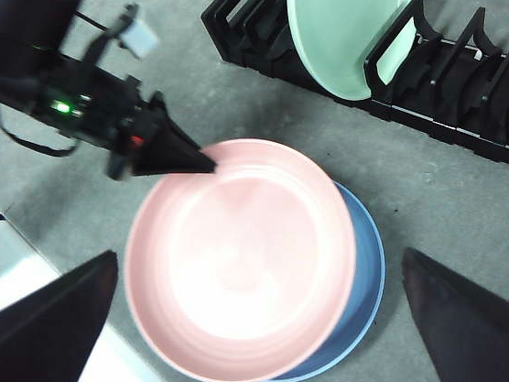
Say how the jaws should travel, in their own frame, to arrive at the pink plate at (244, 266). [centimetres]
Left: 1.4 centimetres / down: 14.5 centimetres / forward: 20.4 centimetres
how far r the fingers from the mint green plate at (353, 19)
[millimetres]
381 millimetres
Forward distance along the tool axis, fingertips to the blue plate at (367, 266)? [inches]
8.1 inches
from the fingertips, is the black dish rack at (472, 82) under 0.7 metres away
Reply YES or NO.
YES
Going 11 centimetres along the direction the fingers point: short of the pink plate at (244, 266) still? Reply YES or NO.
YES
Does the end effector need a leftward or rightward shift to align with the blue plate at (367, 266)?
Right
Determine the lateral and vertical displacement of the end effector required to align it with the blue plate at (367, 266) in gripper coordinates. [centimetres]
Right: 9.5 centimetres / down: 14.6 centimetres
